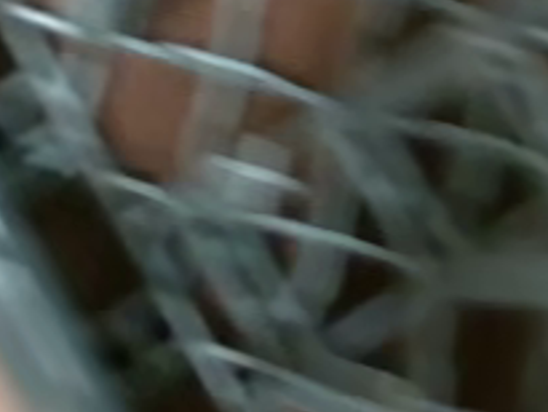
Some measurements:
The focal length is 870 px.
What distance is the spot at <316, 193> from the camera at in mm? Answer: 251
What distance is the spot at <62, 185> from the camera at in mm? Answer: 237
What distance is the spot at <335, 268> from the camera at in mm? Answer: 250
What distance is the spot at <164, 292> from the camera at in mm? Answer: 235
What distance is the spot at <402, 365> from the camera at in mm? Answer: 254
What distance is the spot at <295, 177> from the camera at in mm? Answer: 250
